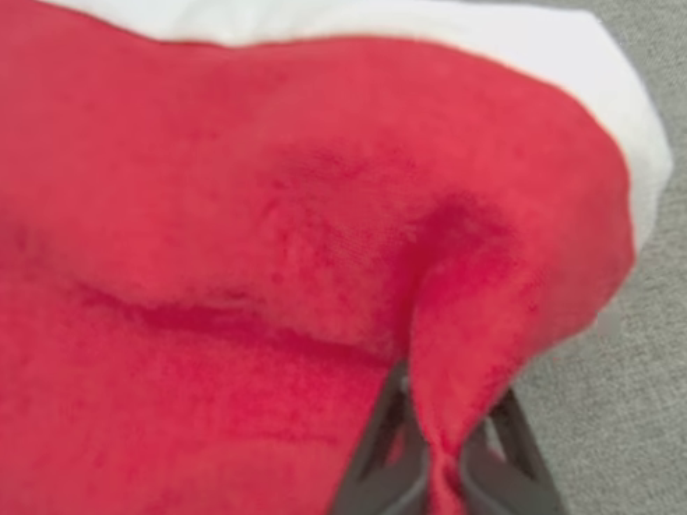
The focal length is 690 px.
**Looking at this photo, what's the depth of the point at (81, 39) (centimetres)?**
19.6cm, roughly.

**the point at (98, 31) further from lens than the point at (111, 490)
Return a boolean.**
True

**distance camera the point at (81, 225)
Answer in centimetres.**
It's 15.8cm away.

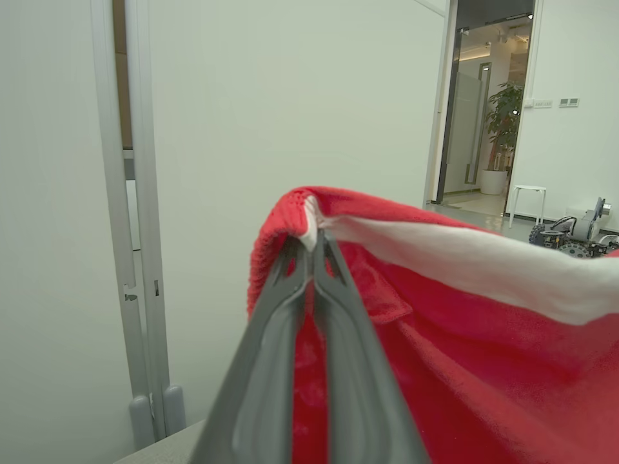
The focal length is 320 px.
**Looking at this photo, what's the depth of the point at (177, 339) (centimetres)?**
69.5cm, roughly.

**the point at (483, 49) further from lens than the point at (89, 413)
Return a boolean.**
True

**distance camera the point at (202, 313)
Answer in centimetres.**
It's 71.6cm away.

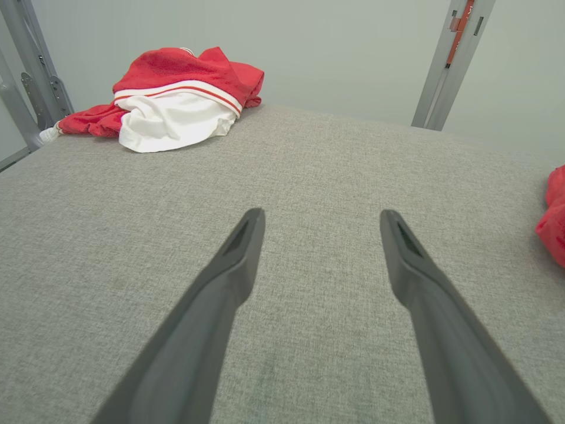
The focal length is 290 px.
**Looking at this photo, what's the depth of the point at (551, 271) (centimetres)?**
19.5cm, roughly.

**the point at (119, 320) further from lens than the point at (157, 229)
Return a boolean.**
False

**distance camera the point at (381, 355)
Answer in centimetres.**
It's 16.0cm away.

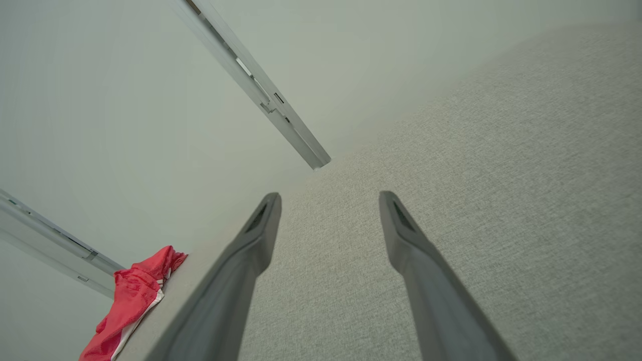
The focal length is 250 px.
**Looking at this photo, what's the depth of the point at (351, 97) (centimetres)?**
69.9cm, roughly.

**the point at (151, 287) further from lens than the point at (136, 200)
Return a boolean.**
False

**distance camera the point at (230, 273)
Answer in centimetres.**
It's 7.1cm away.

